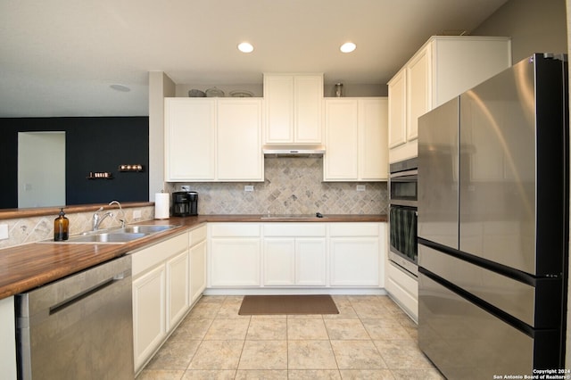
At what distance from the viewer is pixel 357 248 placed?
109 inches

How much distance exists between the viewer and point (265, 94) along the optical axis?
297cm

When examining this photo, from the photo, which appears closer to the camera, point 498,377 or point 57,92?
point 498,377

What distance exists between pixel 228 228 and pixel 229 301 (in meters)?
0.78

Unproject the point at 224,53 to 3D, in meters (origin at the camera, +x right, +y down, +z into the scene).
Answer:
(-0.64, -1.43, 2.54)

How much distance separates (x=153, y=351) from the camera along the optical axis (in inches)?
65.1

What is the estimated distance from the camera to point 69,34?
220 cm

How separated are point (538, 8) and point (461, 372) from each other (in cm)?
237

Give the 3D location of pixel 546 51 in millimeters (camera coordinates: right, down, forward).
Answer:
(1734, -922, 1621)

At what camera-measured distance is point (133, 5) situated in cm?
188

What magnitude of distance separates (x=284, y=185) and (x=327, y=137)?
846 millimetres

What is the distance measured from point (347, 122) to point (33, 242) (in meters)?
3.01

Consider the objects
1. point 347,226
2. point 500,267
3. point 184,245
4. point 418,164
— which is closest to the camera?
point 500,267

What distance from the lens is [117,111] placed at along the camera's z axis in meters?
4.64

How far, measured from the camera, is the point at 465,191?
4.28 feet

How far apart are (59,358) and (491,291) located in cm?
185

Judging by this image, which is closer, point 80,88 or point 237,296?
point 237,296

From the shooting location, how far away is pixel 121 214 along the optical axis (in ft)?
7.56

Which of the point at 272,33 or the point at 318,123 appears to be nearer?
the point at 272,33

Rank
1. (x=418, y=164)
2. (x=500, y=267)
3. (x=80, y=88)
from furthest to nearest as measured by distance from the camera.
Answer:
(x=80, y=88) > (x=418, y=164) > (x=500, y=267)

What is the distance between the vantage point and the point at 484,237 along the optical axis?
3.89 feet

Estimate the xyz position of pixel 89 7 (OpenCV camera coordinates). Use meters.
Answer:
(-1.53, -1.42, 1.90)

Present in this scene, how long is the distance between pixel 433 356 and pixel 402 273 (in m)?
0.83
